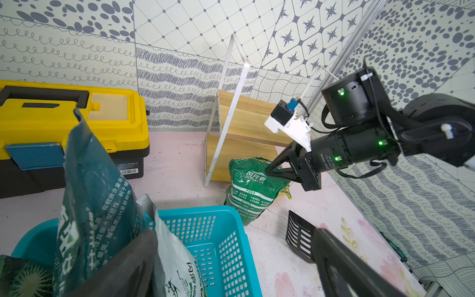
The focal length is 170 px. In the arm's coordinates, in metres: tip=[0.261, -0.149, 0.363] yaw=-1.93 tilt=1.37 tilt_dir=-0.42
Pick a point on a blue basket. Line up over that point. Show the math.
Blue basket: pixel (208, 228)
Where the gripper would land: below the image
Error right in the image ≈ 0.020 m
Error up in the image ≈ 0.144 m
Image right, in the arm's axes = (cos(yaw), sin(yaw)) = (cos(-1.93), sin(-1.93)) = (-0.352, -0.936)
Image up, in the arm's axes = (-sin(yaw), cos(yaw)) = (0.936, -0.352)
Move = error right × image right + error up × image up = 0.020 × (-0.352, -0.936) + 0.144 × (0.936, -0.352) = (0.128, -0.069) m
Target = tip + move = (0.261, -0.149) + (0.128, -0.069) = (0.389, -0.218) m
Length of the move = √(0.128² + (-0.069)²) = 0.145 m
Lined up already (within 0.02 m)? 0.145 ≥ 0.02, so no
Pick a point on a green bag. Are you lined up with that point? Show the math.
Green bag: pixel (253, 191)
Where the gripper would land: below the image
Error right in the image ≈ 0.097 m
Error up in the image ≈ 0.184 m
Image right, in the arm's axes = (cos(yaw), sin(yaw)) = (cos(-1.93), sin(-1.93)) = (-0.352, -0.936)
Image up, in the arm's axes = (-sin(yaw), cos(yaw)) = (0.936, -0.352)
Move = error right × image right + error up × image up = 0.097 × (-0.352, -0.936) + 0.184 × (0.936, -0.352) = (0.138, -0.156) m
Target = tip + move = (0.261, -0.149) + (0.138, -0.156) = (0.399, -0.305) m
Length of the move = √(0.138² + (-0.156)²) = 0.208 m
Lined up (within 0.02 m)? 0.208 ≥ 0.02, so no
